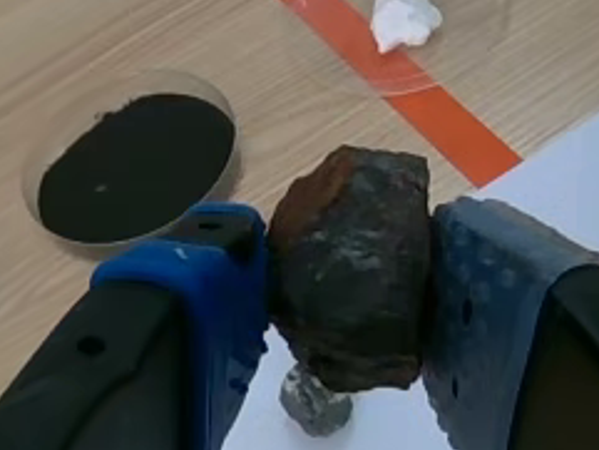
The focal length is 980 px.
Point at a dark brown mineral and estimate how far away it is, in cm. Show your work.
Pixel: (354, 252)
Opposite edges: (351, 147), (351, 391)
Span in pixels = 391 − 147 = 244 px
Actual span ≈ 3.6 cm
Depth = focal length × actual span / span in pixels = 980 × 3.6 / 244 = 14.5 cm
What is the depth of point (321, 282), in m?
0.137
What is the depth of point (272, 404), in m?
0.313
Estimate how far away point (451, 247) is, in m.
0.135
